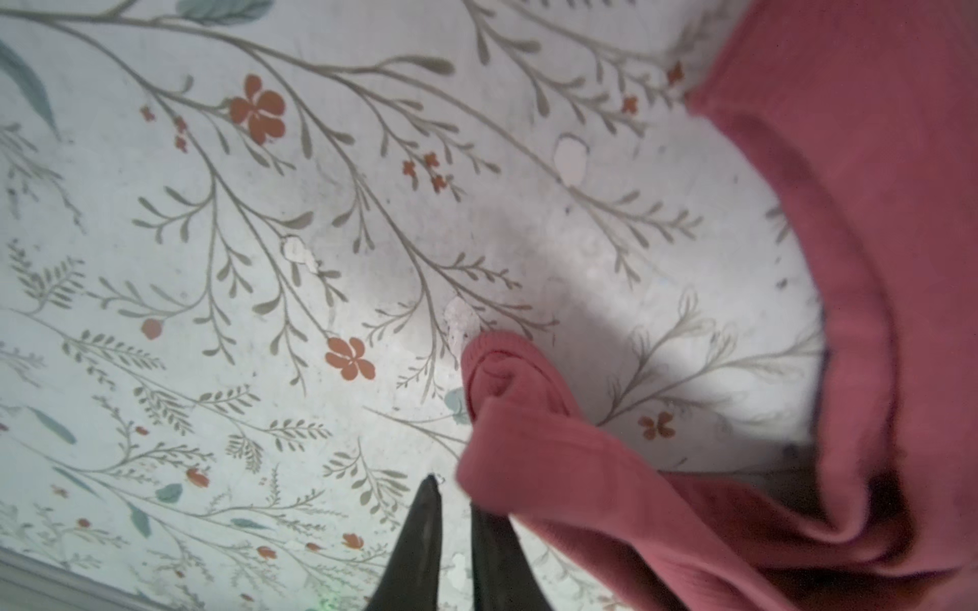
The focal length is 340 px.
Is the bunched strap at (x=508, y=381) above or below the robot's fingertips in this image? The bunched strap at (x=508, y=381) appears above the robot's fingertips in the image.
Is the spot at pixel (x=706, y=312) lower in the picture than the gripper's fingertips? No.
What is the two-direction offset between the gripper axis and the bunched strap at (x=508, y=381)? You'd move 0.6 inches to the right and 0.8 inches up.
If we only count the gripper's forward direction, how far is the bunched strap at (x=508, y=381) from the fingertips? Approximately 0.9 inches.
